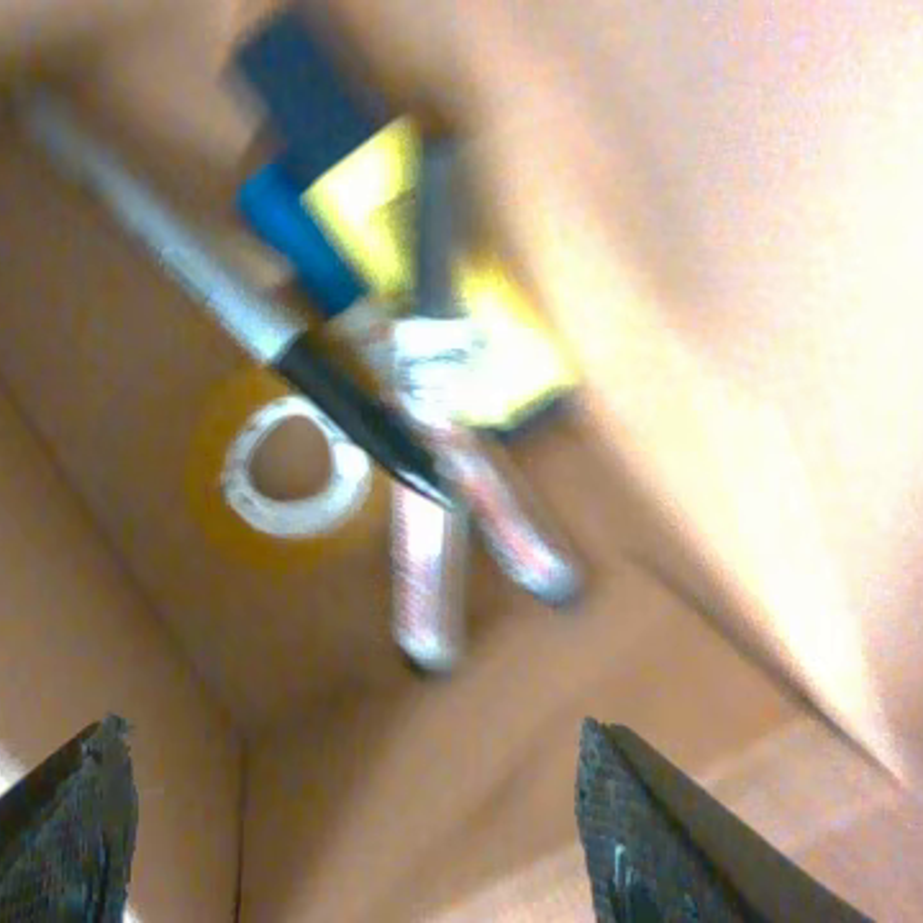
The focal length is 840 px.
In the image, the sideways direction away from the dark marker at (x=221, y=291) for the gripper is right.
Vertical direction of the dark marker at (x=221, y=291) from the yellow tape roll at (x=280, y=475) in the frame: up
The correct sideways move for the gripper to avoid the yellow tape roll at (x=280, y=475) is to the right.
